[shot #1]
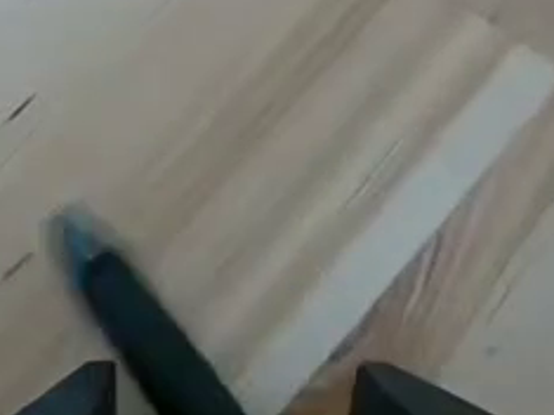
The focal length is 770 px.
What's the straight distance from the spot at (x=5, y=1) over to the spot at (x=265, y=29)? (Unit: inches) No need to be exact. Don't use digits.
Two inches

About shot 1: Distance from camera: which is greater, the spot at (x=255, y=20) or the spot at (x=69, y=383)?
The spot at (x=255, y=20)

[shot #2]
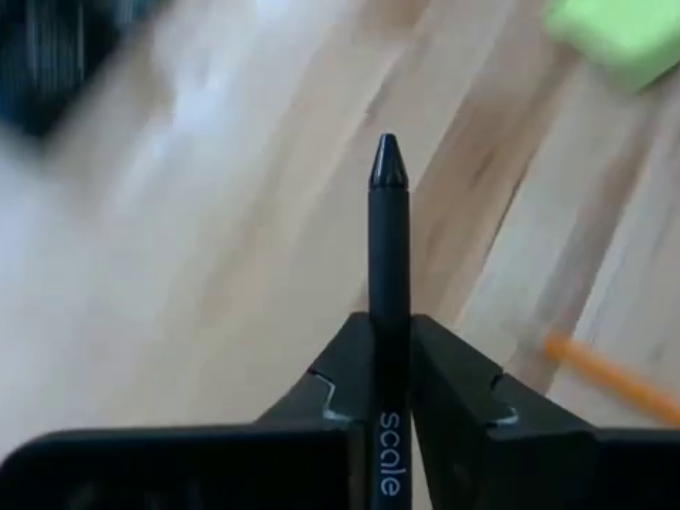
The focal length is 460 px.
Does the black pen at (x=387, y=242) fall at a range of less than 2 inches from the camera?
No

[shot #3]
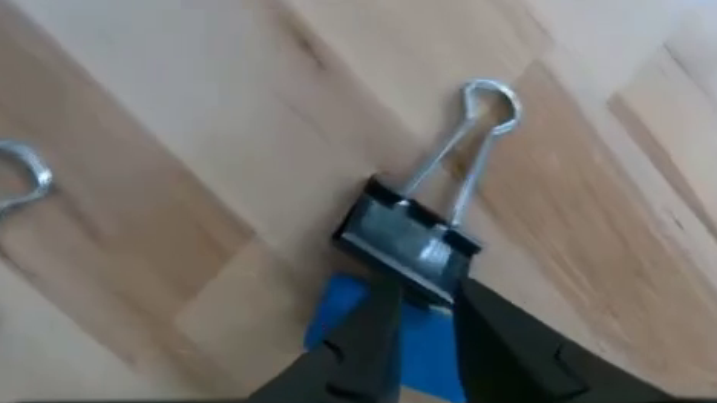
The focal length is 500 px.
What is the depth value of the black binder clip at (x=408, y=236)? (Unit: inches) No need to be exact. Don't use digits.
Five inches

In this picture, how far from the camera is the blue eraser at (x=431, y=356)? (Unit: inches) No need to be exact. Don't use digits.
Five inches

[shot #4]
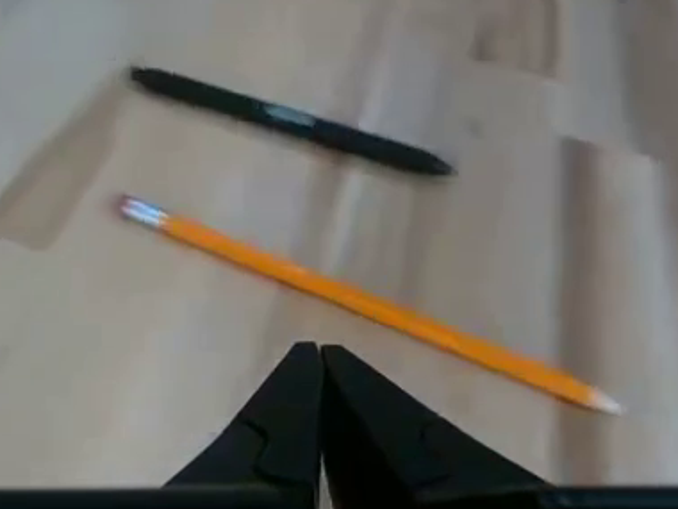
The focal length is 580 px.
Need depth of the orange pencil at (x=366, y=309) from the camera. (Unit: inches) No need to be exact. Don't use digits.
Eight inches

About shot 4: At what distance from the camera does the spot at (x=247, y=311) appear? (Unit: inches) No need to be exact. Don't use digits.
Eight inches

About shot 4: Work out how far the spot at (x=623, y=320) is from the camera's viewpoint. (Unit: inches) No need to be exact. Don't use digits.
Nine inches

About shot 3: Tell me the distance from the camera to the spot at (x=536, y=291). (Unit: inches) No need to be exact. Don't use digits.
Five inches

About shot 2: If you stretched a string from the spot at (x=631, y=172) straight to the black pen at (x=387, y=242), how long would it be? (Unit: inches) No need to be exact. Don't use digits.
Six inches

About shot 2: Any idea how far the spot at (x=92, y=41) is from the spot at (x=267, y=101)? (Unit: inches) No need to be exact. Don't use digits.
Five inches

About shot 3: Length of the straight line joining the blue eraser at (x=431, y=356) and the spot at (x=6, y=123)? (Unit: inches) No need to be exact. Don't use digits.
Four inches

